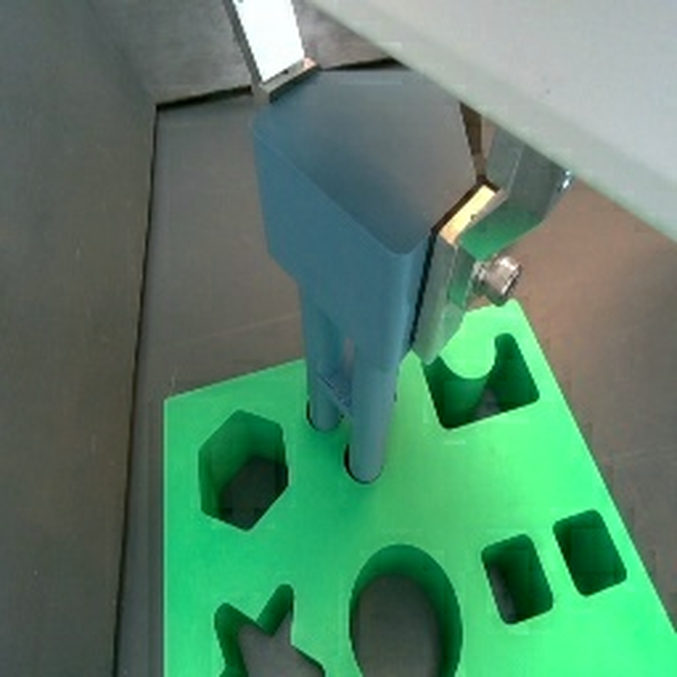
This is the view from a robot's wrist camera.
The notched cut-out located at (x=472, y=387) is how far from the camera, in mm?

About 253 mm

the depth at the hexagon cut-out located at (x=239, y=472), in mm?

About 276 mm

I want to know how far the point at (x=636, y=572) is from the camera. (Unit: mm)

About 198 mm

